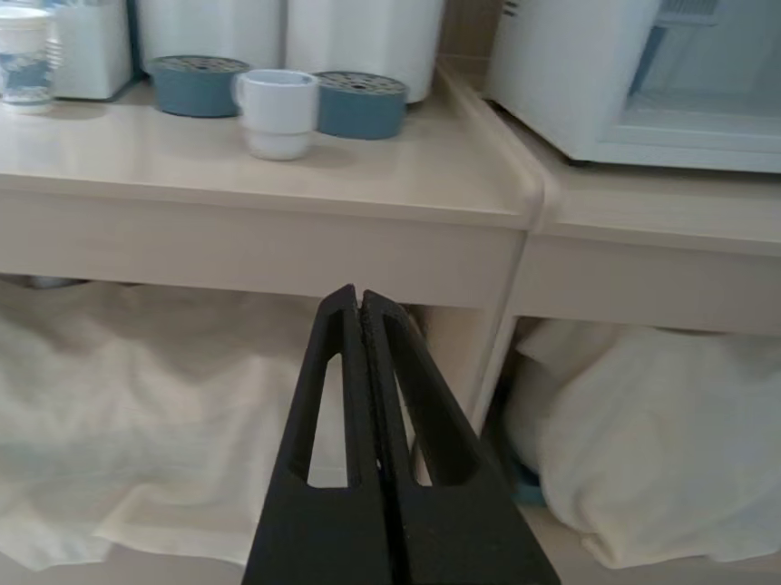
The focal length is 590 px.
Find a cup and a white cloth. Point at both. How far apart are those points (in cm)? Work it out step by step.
Cup: pixel (277, 110), depth ≈ 56.0 cm
White cloth: pixel (107, 398), depth ≈ 79.0 cm
Offset in the image plane ≈ 38.4 cm
Depth offset = 79.0 − 56.0 = 23.0 cm
Straight-line distance = √(offset in the image plane² + depth offset²) = √(38.4² + 23.0²) = 44.8 cm
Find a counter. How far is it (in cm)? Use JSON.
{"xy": [90, 173], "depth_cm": 53.1}
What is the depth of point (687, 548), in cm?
81.9
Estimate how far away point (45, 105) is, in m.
0.675
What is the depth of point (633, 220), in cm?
53.9
